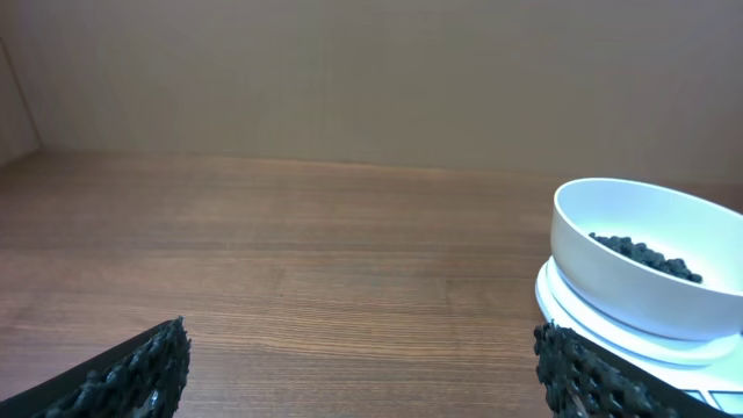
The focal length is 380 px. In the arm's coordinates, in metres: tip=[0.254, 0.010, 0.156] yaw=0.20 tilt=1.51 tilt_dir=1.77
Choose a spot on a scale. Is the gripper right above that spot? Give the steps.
Scale: pixel (698, 366)
Spot straight below the gripper: below the image
Error right in the image ≈ 0.246 m
Error up in the image ≈ 0.115 m
Image right, in the arm's axes = (cos(yaw), sin(yaw)) = (cos(0.20), sin(0.20)) = (0.980, 0.199)
Image up, in the arm's axes = (-sin(yaw), cos(yaw)) = (-0.199, 0.980)
Move = error right × image right + error up × image up = 0.246 × (0.980, 0.199) + 0.115 × (-0.199, 0.980) = (0.218, 0.162) m
Goal = tip + move = (0.254, 0.010) + (0.218, 0.162) = (0.472, 0.172) m
Distance to move = √(0.218² + 0.162²) = 0.272 m
Lined up (within 0.02 m)? 0.272 ≥ 0.02, so no
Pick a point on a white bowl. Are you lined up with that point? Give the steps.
White bowl: pixel (687, 228)
Spot straight below the gripper: below the image
Error right in the image ≈ 0.295 m
Error up in the image ≈ 0.226 m
Image right, in the arm's axes = (cos(yaw), sin(yaw)) = (cos(0.20), sin(0.20)) = (0.980, 0.199)
Image up, in the arm's axes = (-sin(yaw), cos(yaw)) = (-0.199, 0.980)
Move = error right × image right + error up × image up = 0.295 × (0.980, 0.199) + 0.226 × (-0.199, 0.980) = (0.244, 0.280) m
Goal = tip + move = (0.254, 0.010) + (0.244, 0.280) = (0.498, 0.290) m
Distance to move = √(0.244² + 0.280²) = 0.371 m
Lined up (within 0.02 m)? 0.371 ≥ 0.02, so no
